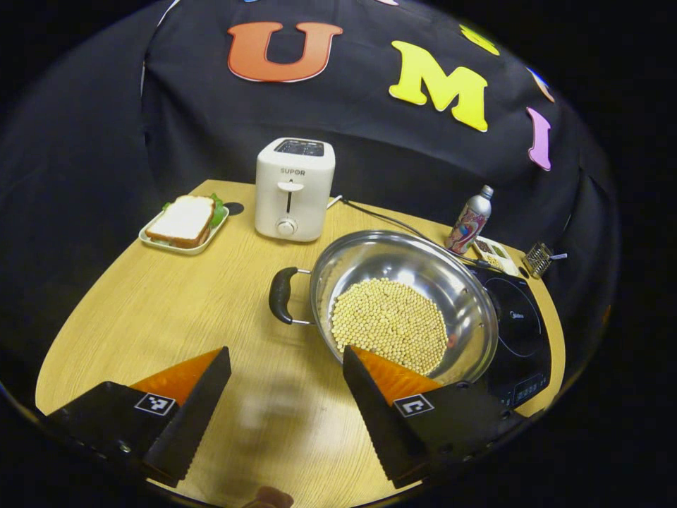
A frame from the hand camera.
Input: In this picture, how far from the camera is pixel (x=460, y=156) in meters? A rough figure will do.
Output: 0.57
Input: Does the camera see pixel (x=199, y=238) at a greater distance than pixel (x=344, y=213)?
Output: no
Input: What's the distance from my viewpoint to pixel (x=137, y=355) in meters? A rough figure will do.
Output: 0.15
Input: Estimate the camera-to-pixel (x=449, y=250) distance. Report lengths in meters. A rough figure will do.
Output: 0.50
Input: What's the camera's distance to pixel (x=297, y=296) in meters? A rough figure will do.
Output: 0.30
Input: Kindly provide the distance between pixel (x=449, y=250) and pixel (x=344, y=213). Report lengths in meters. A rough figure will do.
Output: 0.27
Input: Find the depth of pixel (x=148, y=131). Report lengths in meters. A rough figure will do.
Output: 0.37
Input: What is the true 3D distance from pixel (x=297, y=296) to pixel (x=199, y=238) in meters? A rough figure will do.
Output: 0.18
